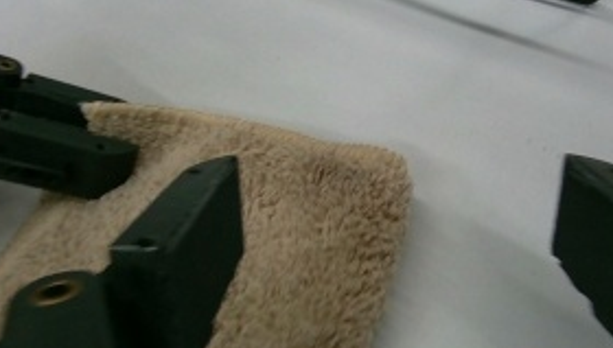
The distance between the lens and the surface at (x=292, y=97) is 18 cm.
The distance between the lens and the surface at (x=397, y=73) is 17 cm.
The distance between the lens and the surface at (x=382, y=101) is 17 cm.
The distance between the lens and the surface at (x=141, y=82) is 21 cm.
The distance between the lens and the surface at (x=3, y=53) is 26 cm.
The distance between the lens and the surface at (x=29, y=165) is 16 cm.
